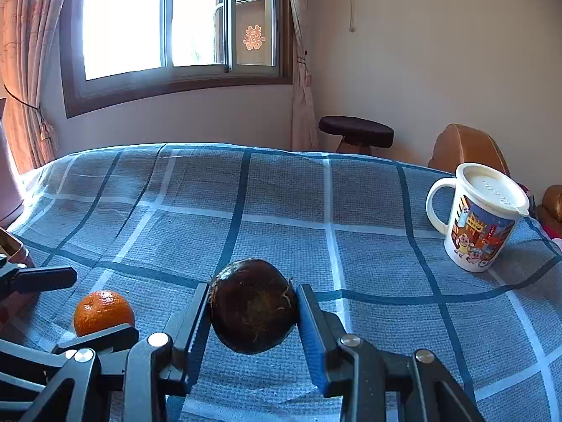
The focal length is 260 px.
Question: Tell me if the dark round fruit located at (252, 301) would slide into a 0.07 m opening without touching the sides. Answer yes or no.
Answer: Yes

